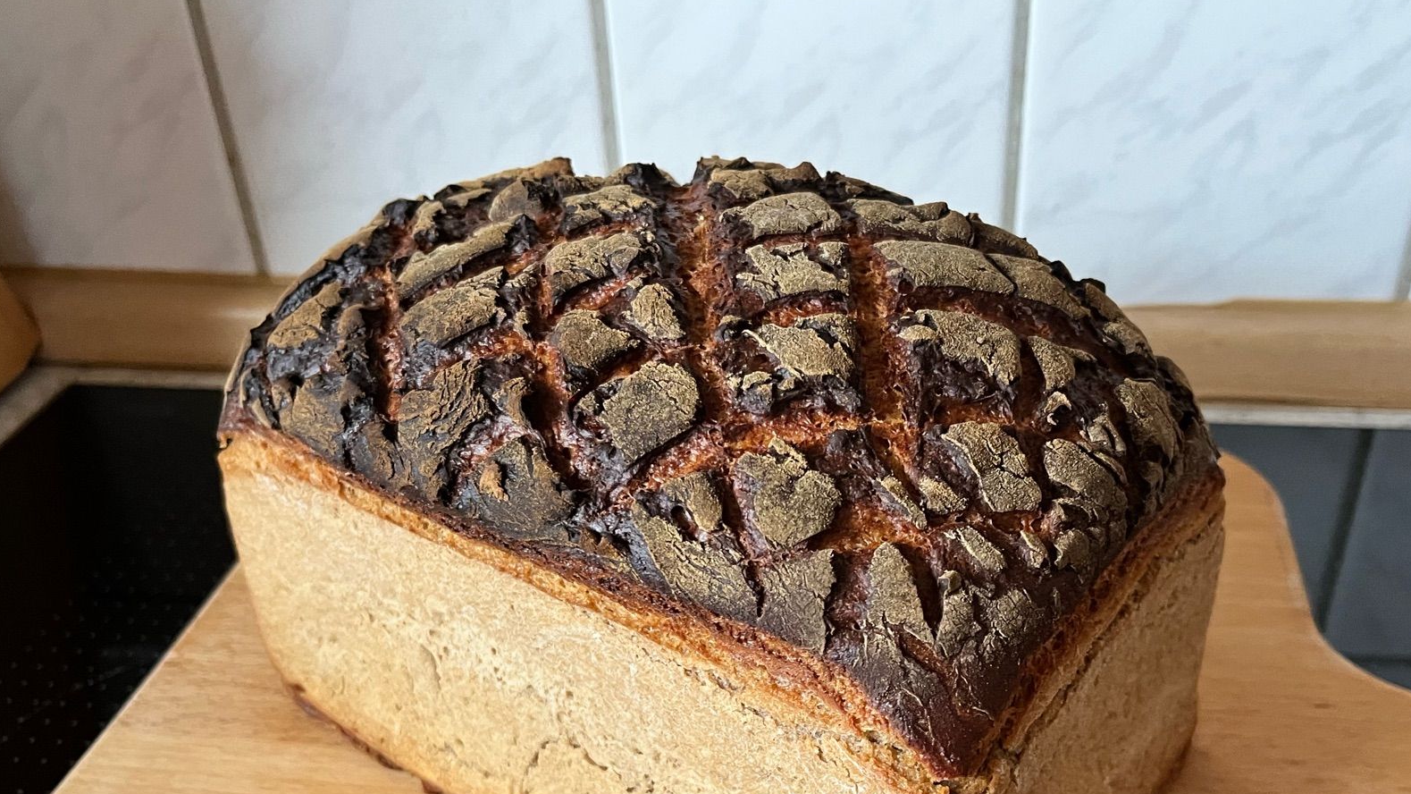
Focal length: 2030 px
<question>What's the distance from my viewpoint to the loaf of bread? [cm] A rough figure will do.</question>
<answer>49 centimeters</answer>
